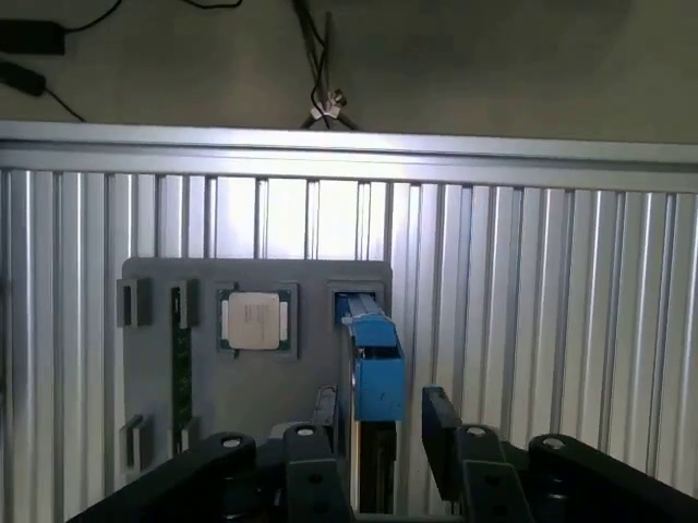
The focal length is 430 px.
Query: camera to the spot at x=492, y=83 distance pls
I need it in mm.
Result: about 1140 mm
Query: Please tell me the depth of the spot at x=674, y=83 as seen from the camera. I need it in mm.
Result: about 1154 mm
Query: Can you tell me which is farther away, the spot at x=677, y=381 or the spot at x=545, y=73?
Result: the spot at x=545, y=73
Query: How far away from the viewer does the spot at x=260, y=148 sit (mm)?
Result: about 329 mm
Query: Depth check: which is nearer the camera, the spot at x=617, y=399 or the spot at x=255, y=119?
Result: the spot at x=617, y=399
